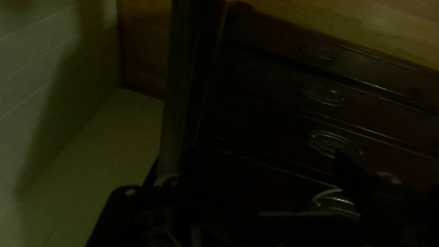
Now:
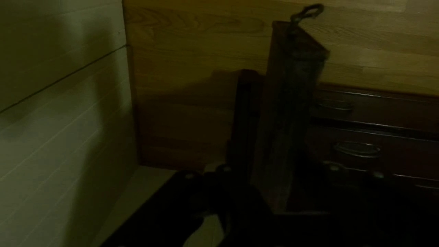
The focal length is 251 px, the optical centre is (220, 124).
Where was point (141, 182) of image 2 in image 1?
[120, 103]
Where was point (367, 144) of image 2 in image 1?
[333, 91]
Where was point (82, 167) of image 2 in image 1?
[55, 72]
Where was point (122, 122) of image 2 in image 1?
[104, 36]
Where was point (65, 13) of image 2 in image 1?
out of view
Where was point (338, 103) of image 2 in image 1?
[322, 51]
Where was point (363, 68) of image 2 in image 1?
[361, 22]
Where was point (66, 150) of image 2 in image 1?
[36, 48]
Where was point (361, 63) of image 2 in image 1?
[361, 16]
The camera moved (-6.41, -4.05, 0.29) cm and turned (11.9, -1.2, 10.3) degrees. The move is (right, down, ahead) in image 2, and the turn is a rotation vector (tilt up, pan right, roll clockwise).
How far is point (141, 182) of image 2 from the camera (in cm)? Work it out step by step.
Same point in image 1: (120, 103)
Lens distortion: small
Without the rotation = (120, 103) rotated by (-11.9, 1.2, -10.3) degrees = (127, 173)
Shift in x = 127 − 141 = -14 px
Pixels from centre = 127 − 220 = -93 px
Depth = (focal length × move right − pixels from centre × move ahead) ÷ shift = (251 × (-6.41) − (-93) × 0.29) ÷ (-14) = (-1608.91 − (-26.97)) ÷ (-14) = -1581.94 ÷ (-14) = 113.0 cm
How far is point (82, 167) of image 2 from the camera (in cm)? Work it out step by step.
Same point in image 1: (55, 72)
Lens distortion: small
Without the rotation = (55, 72) rotated by (-11.9, 1.2, -10.3) degrees = (62, 154)
Shift in x = 62 − 82 = -20 px
Pixels from centre = 62 − 220 = -158 px
Depth = (focal length × move right − pixels from centre × move ahead) ÷ shift = (251 × (-6.41) − (-158) × 0.29) ÷ (-20) = (-1608.91 − (-45.82)) ÷ (-20) = -1563.09 ÷ (-20) = 78.2 cm
